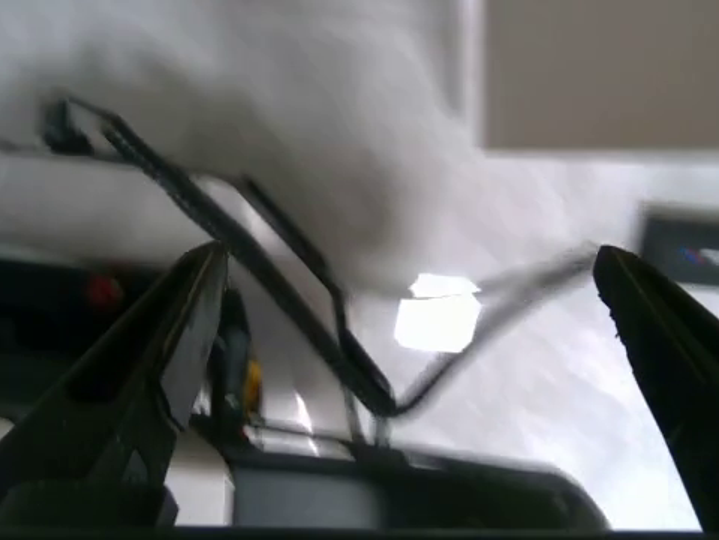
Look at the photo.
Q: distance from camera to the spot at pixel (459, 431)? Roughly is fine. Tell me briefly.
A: 33 inches, roughly.
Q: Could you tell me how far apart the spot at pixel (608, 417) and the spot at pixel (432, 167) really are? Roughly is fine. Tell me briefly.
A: 20 inches
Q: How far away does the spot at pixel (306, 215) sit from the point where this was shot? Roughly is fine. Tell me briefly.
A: Approximately 28 inches.
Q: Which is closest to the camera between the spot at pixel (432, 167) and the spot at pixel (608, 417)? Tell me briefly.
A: Closer: the spot at pixel (432, 167)
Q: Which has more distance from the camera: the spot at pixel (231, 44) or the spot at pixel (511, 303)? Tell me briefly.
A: The spot at pixel (511, 303) is further.
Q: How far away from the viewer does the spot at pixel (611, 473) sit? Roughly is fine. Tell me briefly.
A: About 33 inches from the camera.
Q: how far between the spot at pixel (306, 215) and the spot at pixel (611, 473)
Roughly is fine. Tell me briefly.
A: The distance is about 27 inches.
